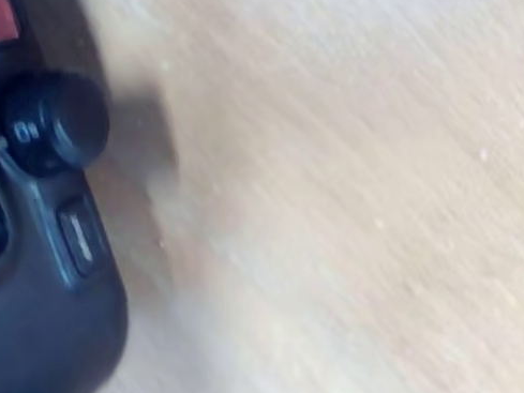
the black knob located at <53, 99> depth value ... 27 centimeters
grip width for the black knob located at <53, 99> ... 4 centimeters
